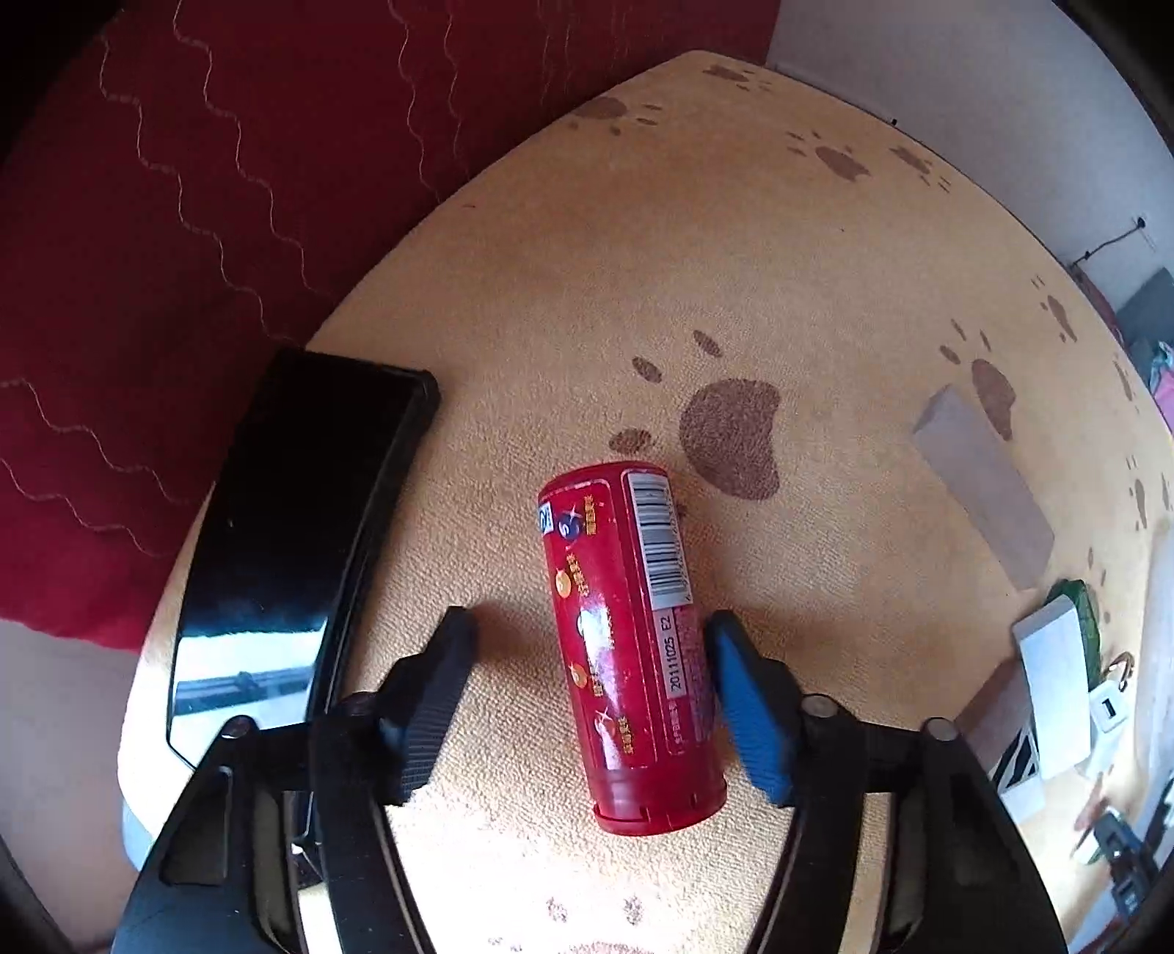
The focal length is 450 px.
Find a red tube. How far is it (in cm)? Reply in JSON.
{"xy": [630, 638], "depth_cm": 9.6}
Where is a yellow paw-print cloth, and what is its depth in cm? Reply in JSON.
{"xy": [734, 257], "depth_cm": 16.3}
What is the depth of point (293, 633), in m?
0.113
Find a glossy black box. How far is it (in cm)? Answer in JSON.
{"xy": [293, 529], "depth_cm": 12.0}
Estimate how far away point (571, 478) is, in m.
0.106
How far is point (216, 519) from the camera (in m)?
0.120
